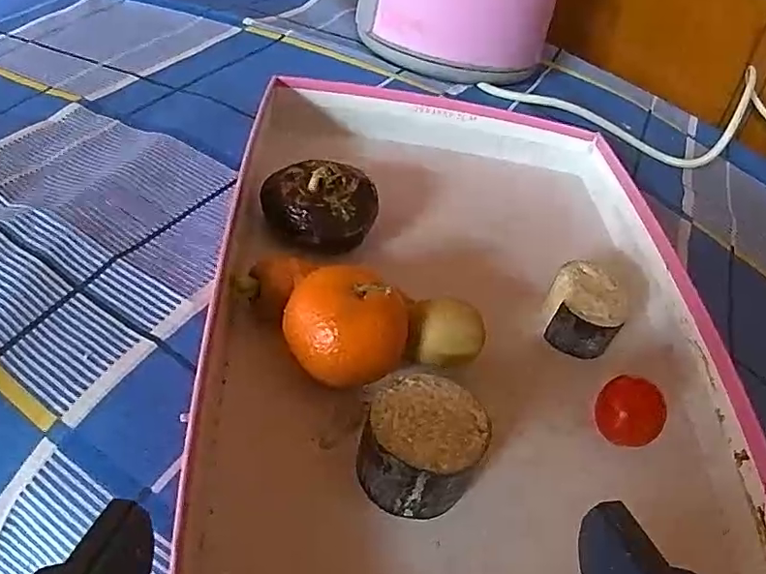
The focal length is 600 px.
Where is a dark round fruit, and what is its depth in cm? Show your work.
Location: (318, 203)
Edges: (260, 206), (378, 206)
Apparent size = 378 - 260 = 118 px
Actual size ~ 4.6 cm
Depth = focal length * actual size / apparent size = 600 * 4.6 / 118 = 23.4 cm
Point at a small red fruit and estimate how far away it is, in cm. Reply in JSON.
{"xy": [629, 408], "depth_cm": 18.4}
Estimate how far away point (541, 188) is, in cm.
29.9
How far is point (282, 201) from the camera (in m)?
0.223
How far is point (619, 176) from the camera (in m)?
0.281
